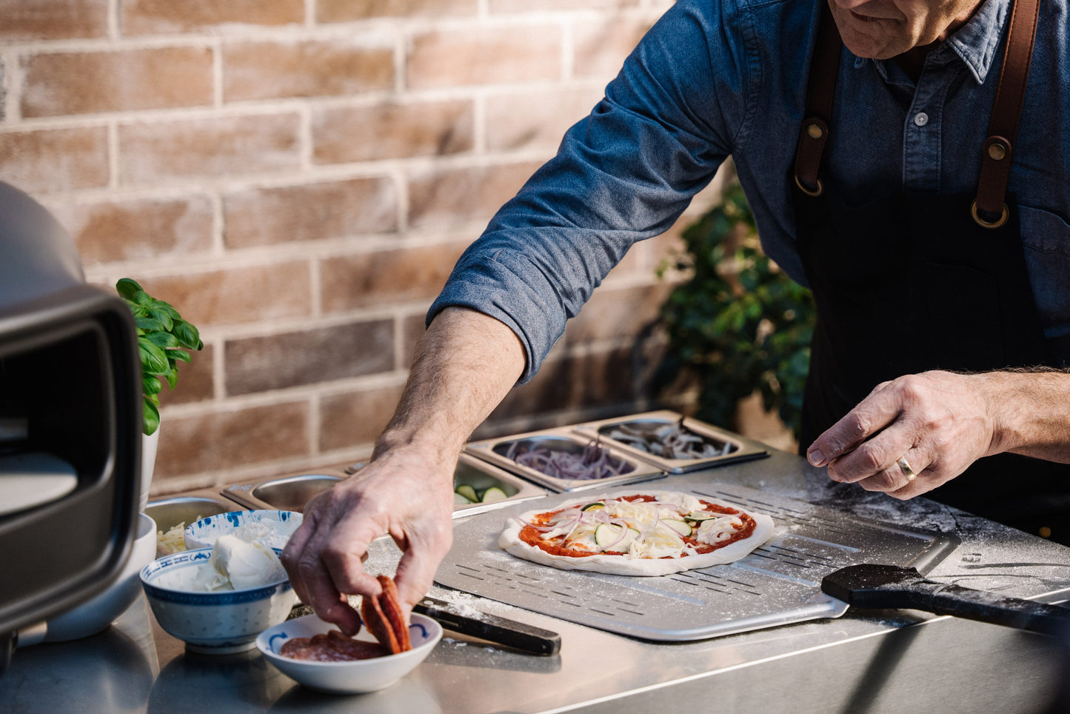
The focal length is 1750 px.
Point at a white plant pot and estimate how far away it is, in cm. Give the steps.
Location: (148, 466)
Edge pixels: (141, 512), (156, 427)
Size in pixels = sqrt((156 - 141)^2 + (512 - 427)^2) = 86 px
True size ≈ 7.7 cm
Depth = focal length * true size / size in pixels = 1750 * 7.7 / 86 = 156.7 cm
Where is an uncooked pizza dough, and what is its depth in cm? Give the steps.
Location: (637, 533)
Edge pixels: (497, 540), (771, 529)
Size in pixels = sqrt((771 - 497)^2 + (540 - 529)^2) = 274 px
True size ≈ 25.8 cm
Depth = focal length * true size / size in pixels = 1750 * 25.8 / 274 = 164.8 cm
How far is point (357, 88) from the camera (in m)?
2.436
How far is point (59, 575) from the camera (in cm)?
112.1
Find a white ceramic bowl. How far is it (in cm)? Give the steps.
Location: (349, 669)
Edge pixels: (266, 656), (430, 652)
Size in pixels = sqrt((430 - 266)^2 + (656 - 652)^2) = 164 px
True size ≈ 12.8 cm
Depth = focal length * true size / size in pixels = 1750 * 12.8 / 164 = 136.6 cm
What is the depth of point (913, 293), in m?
1.824
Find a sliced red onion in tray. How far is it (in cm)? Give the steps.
Location: (570, 463)
Edge pixels: (505, 455), (634, 468)
Size in pixels = sqrt((634 - 505)^2 + (468 - 455)^2) = 130 px
True size ≈ 14.5 cm
Depth = focal length * true size / size in pixels = 1750 * 14.5 / 130 = 195.2 cm
